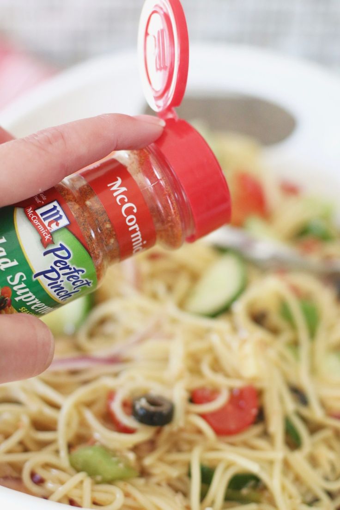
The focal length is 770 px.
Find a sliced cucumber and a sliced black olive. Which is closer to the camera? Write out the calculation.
Sliced cucumber: pixel (218, 286), depth ~ 38.2 cm
Sliced black olive: pixel (153, 410), depth ~ 29.8 cm
Depths: 29.8 < 38.2
Closer: sliced black olive
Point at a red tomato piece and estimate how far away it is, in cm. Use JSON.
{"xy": [230, 409], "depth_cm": 31.7}
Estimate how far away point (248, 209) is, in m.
0.430
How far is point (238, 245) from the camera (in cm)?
40.4
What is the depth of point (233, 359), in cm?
33.5
